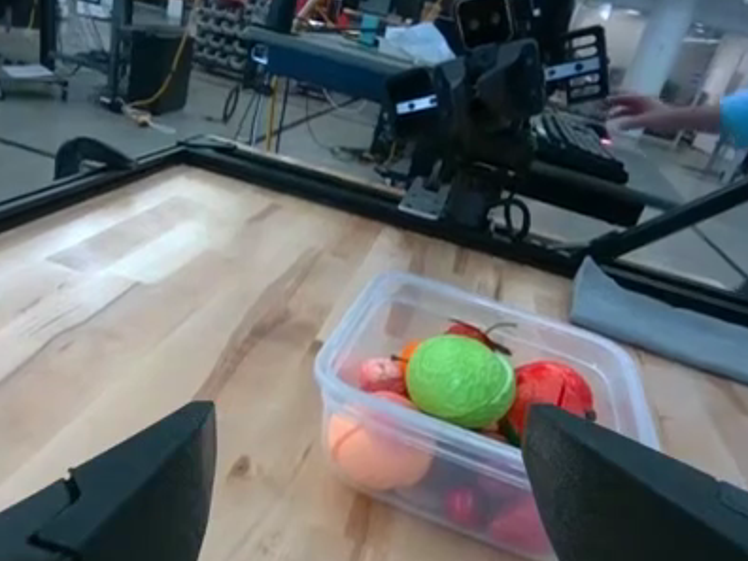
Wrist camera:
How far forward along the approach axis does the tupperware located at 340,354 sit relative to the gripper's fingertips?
217 millimetres from the fingertips.

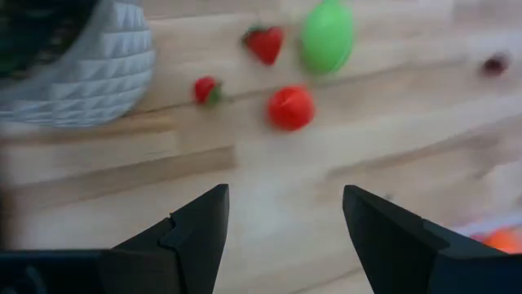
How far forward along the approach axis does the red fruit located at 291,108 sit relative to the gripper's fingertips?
139 millimetres from the fingertips.

